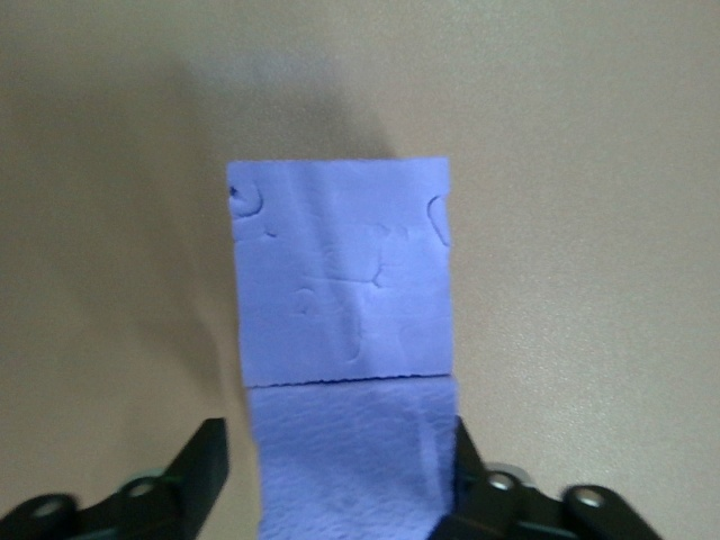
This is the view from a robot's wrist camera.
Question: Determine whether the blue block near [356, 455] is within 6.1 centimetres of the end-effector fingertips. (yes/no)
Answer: yes

